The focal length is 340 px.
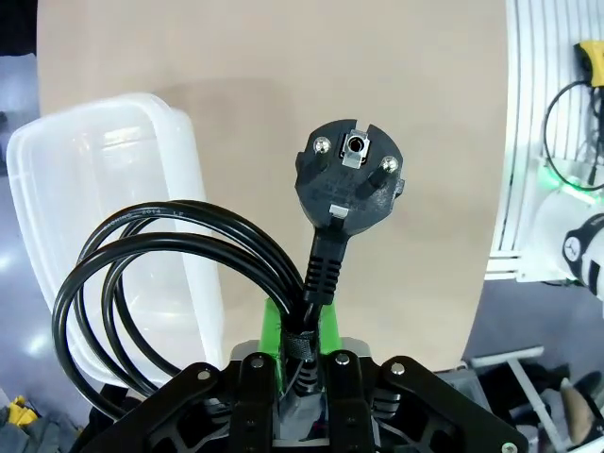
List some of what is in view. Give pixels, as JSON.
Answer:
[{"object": "looped power cable", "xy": [190, 237]}]

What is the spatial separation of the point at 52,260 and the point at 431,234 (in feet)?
1.51

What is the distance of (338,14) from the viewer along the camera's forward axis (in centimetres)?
30.5

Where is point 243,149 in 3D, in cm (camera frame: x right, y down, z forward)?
(-6.4, -9.2, 36.8)

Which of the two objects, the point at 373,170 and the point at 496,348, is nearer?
the point at 373,170

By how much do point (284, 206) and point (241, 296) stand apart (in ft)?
0.46

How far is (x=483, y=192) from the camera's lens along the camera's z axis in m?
0.37

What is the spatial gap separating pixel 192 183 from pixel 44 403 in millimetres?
3118

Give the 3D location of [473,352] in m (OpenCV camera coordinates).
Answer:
(0.888, 0.618, 1.536)

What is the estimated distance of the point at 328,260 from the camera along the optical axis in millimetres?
124

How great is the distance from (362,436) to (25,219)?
1.290 ft

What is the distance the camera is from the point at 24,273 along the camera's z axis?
61.15 inches

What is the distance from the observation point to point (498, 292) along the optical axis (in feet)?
4.59

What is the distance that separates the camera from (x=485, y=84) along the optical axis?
322 millimetres

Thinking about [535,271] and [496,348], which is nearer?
[535,271]

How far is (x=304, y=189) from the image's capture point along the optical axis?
11.4 centimetres

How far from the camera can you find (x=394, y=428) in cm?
9.8
